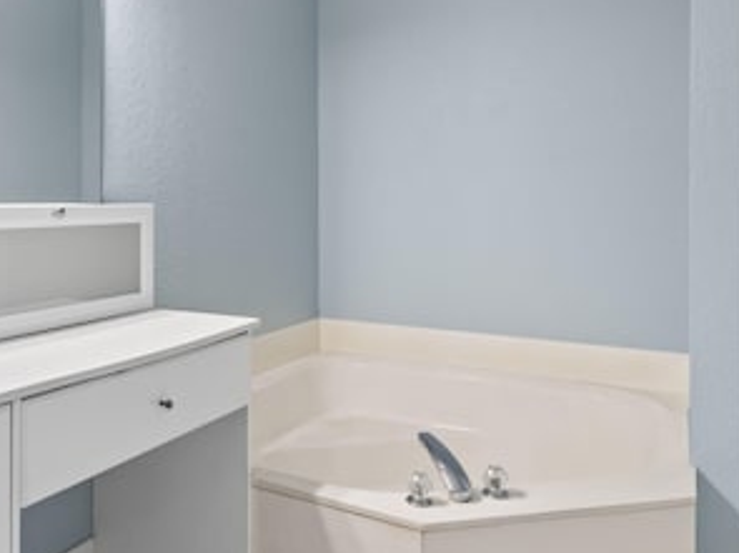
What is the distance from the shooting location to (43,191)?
5.99 feet

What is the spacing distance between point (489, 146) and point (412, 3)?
2.08ft

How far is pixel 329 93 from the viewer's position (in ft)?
10.2

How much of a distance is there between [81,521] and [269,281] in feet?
3.46

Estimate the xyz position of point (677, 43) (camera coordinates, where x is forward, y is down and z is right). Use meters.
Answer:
(2.64, -0.77, 0.99)

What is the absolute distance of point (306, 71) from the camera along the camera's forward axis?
301 centimetres

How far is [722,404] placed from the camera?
217 cm

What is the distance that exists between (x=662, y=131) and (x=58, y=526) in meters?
2.24

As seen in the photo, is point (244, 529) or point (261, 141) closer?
point (244, 529)

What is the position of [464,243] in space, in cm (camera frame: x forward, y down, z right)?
(297, -13, 34)

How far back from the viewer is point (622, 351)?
9.19 ft

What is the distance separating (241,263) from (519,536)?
1.25 metres

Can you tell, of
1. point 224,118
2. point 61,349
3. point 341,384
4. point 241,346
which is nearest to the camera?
point 61,349

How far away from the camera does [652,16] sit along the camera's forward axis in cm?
265

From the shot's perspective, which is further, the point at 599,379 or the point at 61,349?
the point at 599,379

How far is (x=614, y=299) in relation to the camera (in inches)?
111

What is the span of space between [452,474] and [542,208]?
1.20 m

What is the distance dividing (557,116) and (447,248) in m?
0.62

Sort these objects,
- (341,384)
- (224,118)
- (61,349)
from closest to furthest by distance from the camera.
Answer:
(61,349)
(224,118)
(341,384)

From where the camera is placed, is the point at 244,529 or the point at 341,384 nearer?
the point at 244,529

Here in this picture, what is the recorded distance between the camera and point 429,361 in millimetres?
3023

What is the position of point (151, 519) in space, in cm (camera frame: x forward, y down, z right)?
(208, 65, -60)

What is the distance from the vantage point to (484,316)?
117 inches
